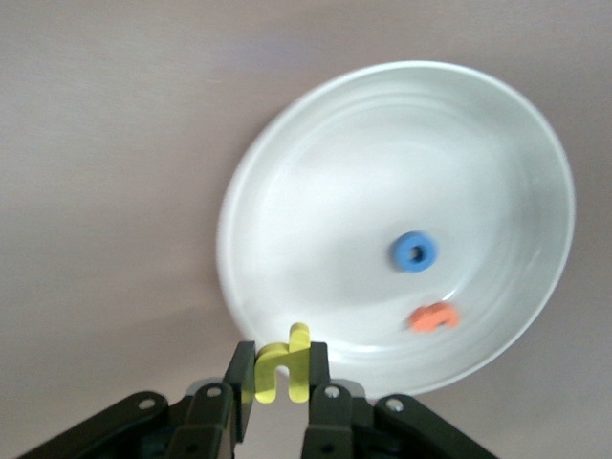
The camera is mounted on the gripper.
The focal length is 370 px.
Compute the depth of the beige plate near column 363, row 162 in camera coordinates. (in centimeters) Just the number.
20.8

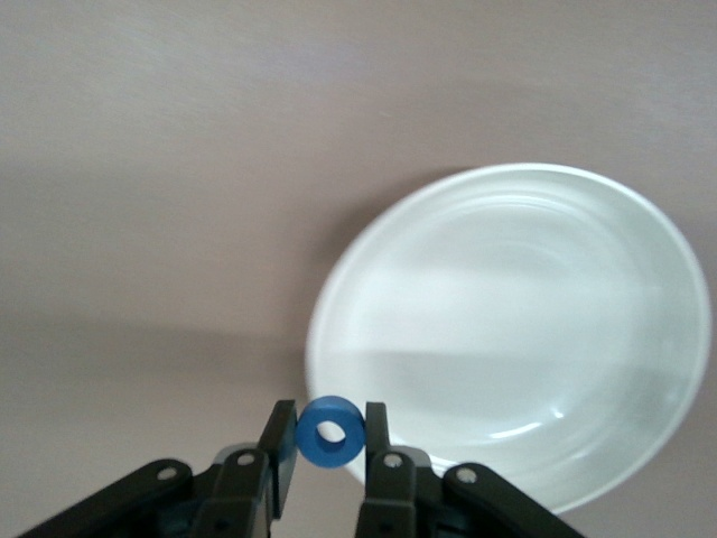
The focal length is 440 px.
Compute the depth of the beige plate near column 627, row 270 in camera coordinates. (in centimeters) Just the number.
21.8

